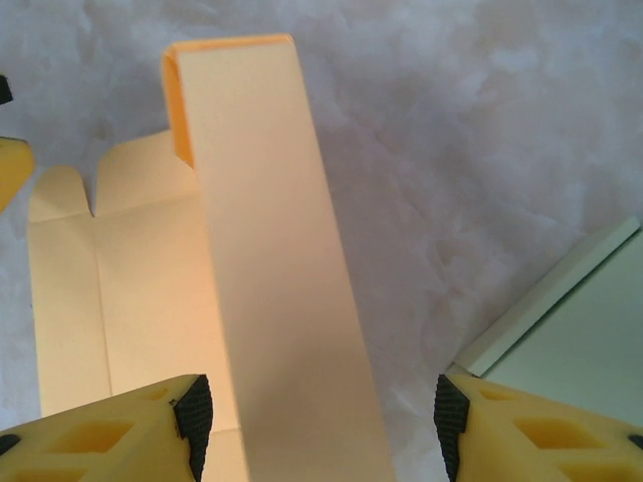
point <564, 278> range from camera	7 in.
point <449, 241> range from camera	9 in.
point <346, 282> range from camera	5 in.
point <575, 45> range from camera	9 in.
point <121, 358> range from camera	9 in.
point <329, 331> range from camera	5 in.
